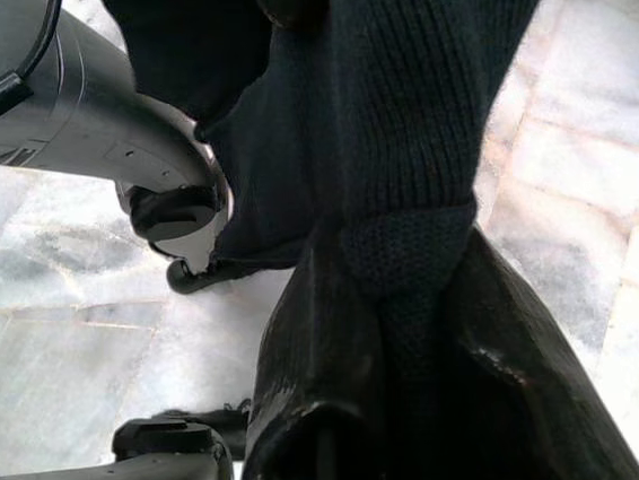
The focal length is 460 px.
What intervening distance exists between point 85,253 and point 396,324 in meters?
0.84

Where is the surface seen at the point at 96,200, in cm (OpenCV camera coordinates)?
(-39.8, -7.1, 82.6)

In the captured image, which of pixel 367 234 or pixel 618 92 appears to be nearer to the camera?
pixel 367 234

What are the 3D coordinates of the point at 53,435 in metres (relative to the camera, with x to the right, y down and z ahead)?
(-0.396, 0.291, 0.701)

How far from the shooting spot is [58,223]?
0.82 meters

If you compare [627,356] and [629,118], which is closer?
[627,356]

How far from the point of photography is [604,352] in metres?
0.73

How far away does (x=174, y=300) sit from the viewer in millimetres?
757

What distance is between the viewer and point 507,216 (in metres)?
0.80

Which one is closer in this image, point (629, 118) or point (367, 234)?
point (367, 234)

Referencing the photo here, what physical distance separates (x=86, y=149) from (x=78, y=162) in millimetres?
13

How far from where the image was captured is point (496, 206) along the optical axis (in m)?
0.81

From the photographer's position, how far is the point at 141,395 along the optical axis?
71.1 centimetres

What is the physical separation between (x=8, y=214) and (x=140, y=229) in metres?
0.57

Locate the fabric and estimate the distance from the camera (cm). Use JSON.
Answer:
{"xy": [412, 128], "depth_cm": 5.9}

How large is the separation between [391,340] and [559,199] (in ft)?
2.83

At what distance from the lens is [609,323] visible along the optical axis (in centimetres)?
74.1

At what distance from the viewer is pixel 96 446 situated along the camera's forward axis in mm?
690
